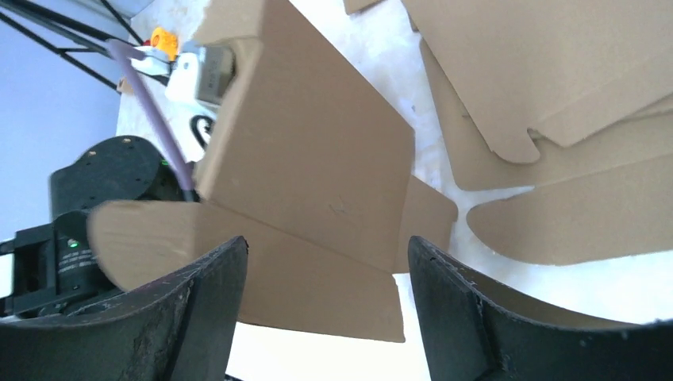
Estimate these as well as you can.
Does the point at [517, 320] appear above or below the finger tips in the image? The point at [517, 320] appears below the finger tips in the image.
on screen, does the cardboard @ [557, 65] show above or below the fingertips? In the photo, the cardboard @ [557, 65] is above the fingertips.
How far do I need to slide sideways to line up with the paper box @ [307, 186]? 1.3 cm left to line up with the paper box @ [307, 186].
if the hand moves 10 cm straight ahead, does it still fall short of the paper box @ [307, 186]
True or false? false
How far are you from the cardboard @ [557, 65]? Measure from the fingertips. About 23.5 cm.
